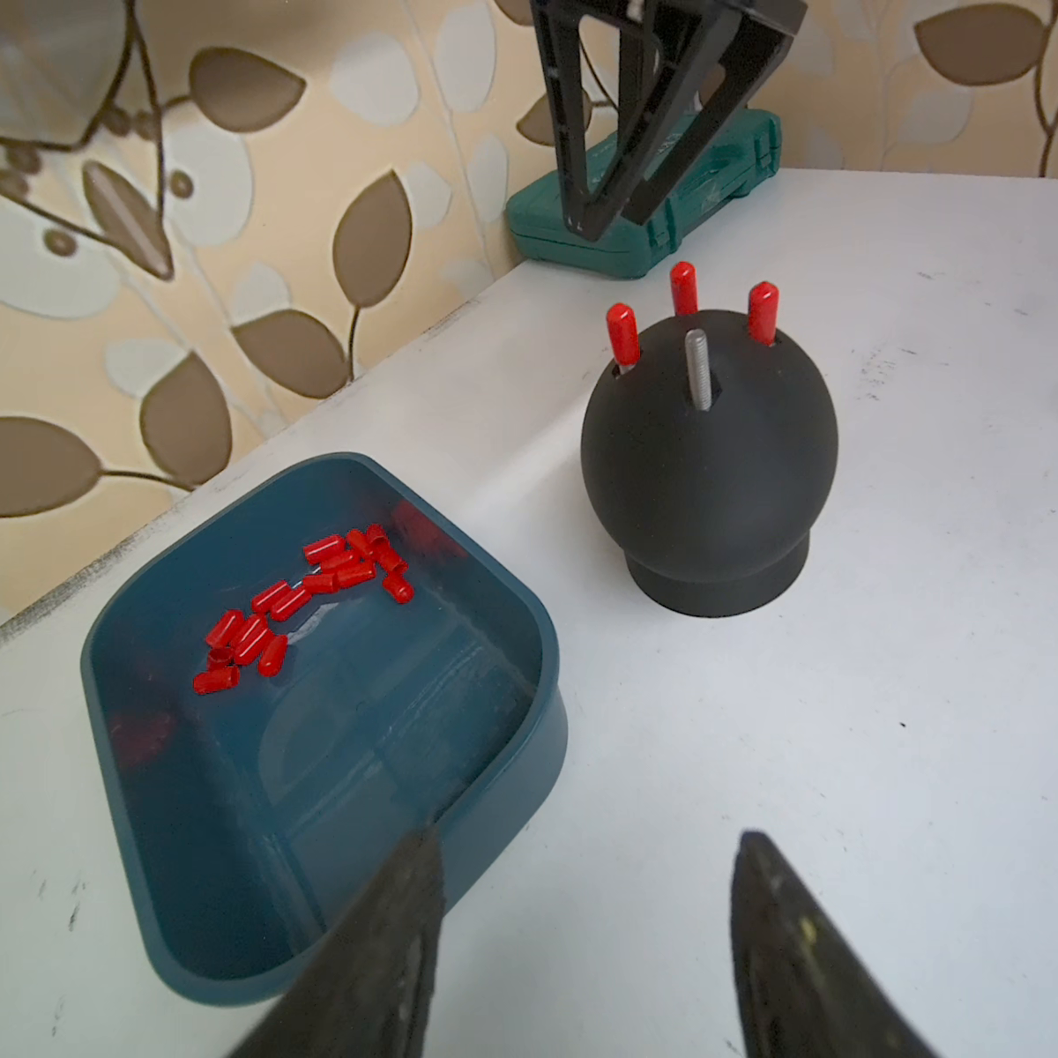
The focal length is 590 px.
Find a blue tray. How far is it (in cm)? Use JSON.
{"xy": [266, 784], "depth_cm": 29.2}
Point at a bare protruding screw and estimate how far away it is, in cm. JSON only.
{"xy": [696, 336], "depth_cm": 22.0}
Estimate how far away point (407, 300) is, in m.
0.590
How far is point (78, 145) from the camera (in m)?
0.392
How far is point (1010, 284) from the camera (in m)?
0.408
